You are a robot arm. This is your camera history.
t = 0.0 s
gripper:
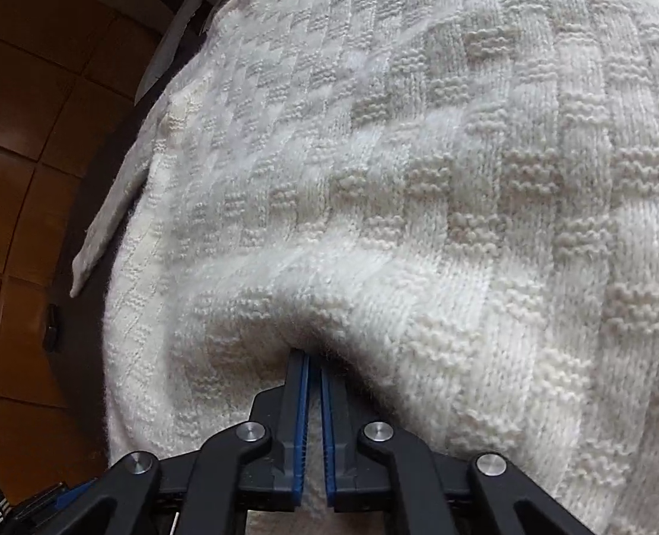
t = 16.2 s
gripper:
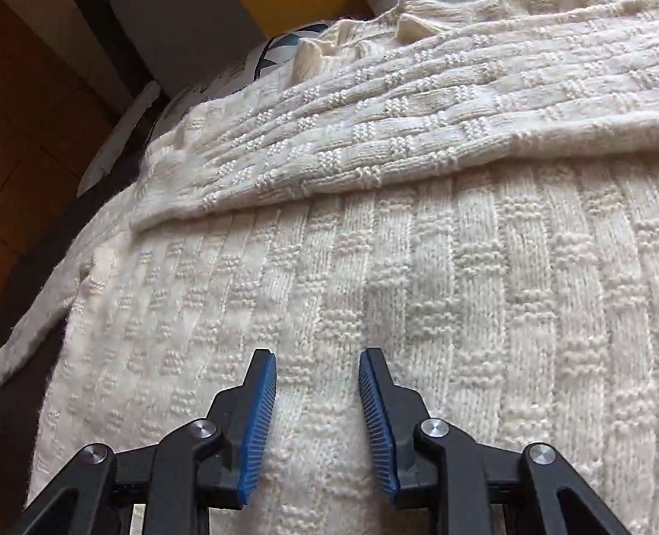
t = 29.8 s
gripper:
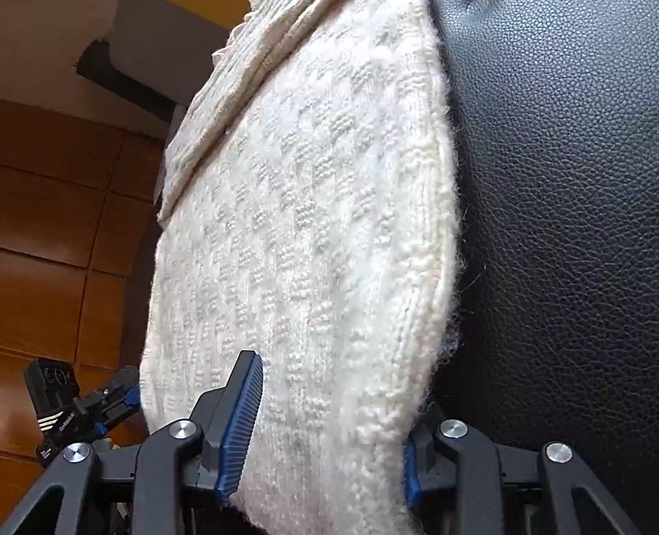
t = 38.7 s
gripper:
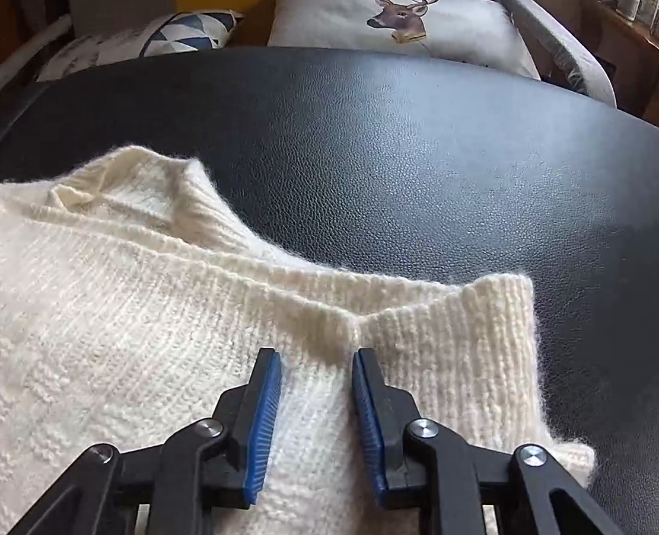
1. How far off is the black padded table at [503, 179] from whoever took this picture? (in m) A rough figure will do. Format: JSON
{"estimate_m": 0.20}
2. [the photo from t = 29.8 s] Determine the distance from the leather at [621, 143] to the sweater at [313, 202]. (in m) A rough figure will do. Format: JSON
{"estimate_m": 0.14}
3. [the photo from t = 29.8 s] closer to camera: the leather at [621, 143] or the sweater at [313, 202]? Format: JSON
{"estimate": "leather"}
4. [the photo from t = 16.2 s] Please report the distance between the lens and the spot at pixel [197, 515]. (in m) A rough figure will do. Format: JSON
{"estimate_m": 0.05}
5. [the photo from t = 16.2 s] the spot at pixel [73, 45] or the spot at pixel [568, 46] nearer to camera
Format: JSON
{"estimate": "spot at pixel [568, 46]"}
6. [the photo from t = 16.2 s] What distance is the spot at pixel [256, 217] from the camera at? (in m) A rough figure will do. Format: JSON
{"estimate_m": 0.19}
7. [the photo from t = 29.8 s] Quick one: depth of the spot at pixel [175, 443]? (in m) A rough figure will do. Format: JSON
{"estimate_m": 0.07}
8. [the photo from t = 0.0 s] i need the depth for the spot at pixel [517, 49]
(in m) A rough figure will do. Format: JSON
{"estimate_m": 0.09}
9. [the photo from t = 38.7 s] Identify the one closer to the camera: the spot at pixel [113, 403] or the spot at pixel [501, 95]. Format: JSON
{"estimate": "spot at pixel [113, 403]"}
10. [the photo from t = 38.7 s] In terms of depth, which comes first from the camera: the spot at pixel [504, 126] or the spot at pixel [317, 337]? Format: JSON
{"estimate": "spot at pixel [317, 337]"}
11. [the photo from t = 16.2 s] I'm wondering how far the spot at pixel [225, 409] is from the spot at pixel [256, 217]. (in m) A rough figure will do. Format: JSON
{"estimate_m": 0.12}
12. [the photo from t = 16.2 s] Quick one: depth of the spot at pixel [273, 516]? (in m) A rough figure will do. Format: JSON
{"estimate_m": 0.10}
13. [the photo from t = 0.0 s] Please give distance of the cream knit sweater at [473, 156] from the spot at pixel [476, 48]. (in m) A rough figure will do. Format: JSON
{"estimate_m": 0.04}
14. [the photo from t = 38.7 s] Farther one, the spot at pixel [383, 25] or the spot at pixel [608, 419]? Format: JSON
{"estimate": "spot at pixel [383, 25]"}
